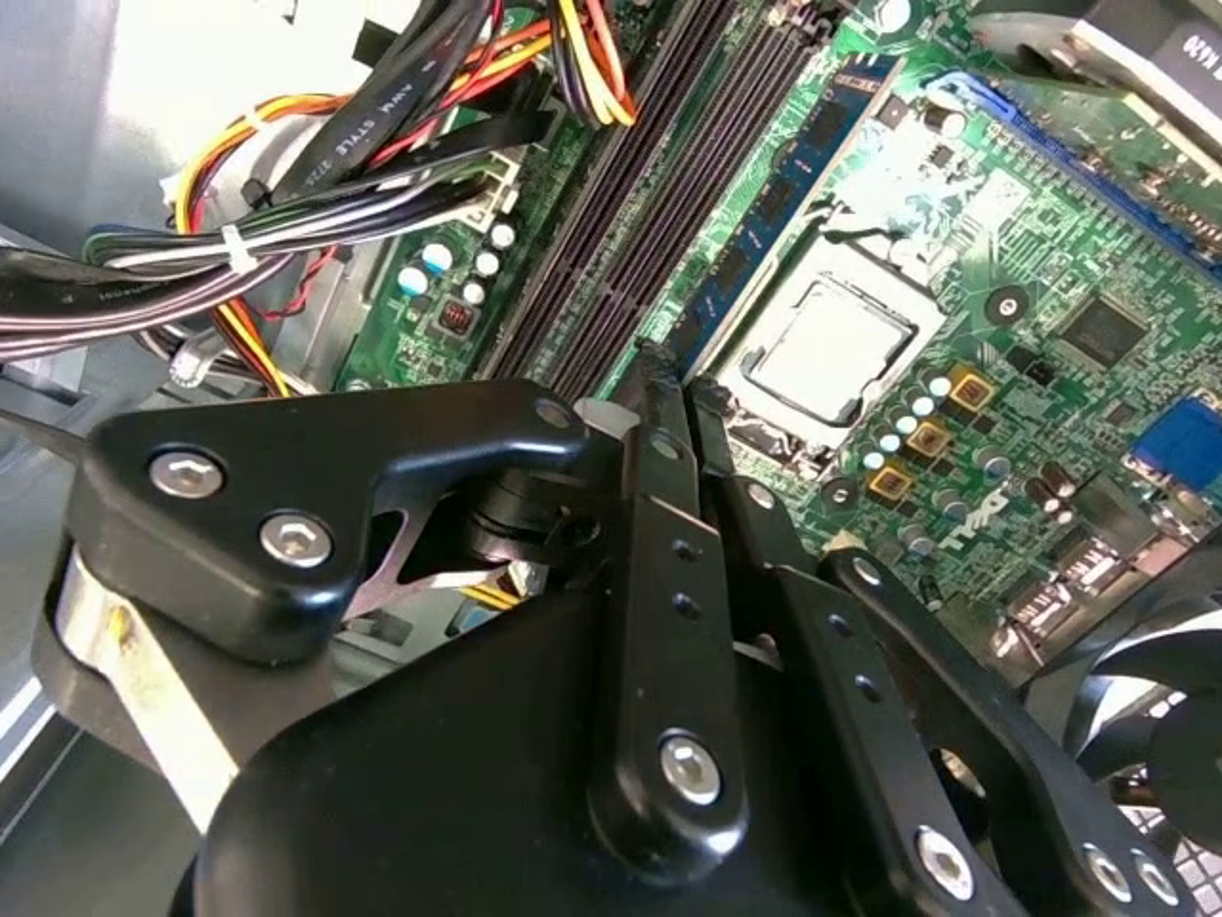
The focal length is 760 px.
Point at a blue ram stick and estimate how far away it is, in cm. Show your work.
Position in the image: (860, 86)
Opposite edges: (676, 351), (881, 56)
Size in pixels = sqrt((881 - 676)**2 + (351 - 56)**2) = 359 px
Physical size ~ 8.8 cm
Distance = focal length * physical size / size in pixels = 760 * 8.8 / 359 = 18.6 cm
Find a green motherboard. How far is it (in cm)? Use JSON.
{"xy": [1079, 329], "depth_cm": 21.3}
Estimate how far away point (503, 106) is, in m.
0.16
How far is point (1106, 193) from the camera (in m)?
0.19
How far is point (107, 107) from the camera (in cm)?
20.3
